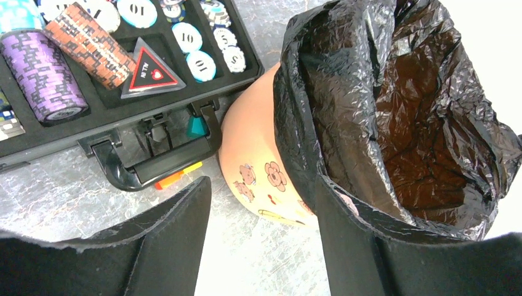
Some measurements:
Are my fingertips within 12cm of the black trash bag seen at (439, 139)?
no
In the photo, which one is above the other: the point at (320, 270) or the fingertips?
the fingertips
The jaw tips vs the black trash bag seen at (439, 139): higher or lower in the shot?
lower
